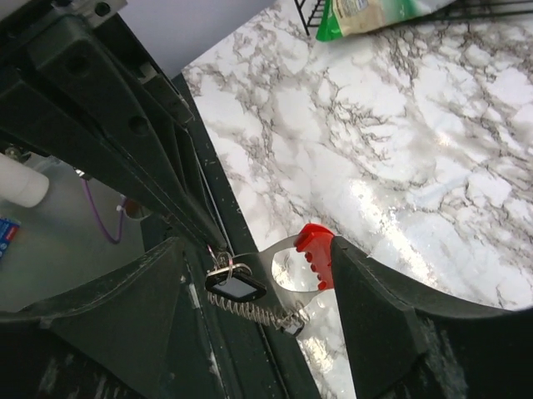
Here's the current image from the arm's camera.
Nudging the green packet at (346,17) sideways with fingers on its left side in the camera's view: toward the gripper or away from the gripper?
away from the gripper

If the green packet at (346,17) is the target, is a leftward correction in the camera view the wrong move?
yes

